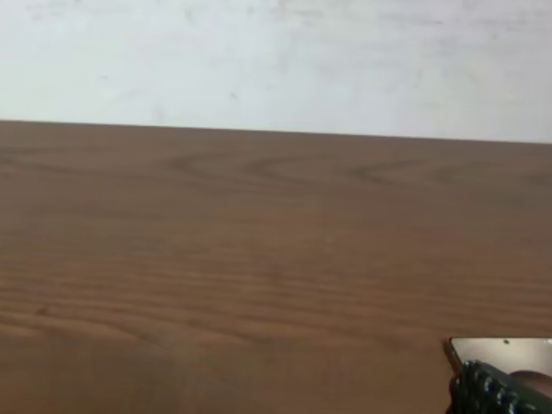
Seen from the camera, of point (455, 164) and the phone at (513, 352) the further one is point (455, 164).
Seen from the camera, of point (366, 258) and point (326, 106) the further one is point (326, 106).
Seen from the camera, of point (551, 166) and point (79, 266) the further one is point (551, 166).
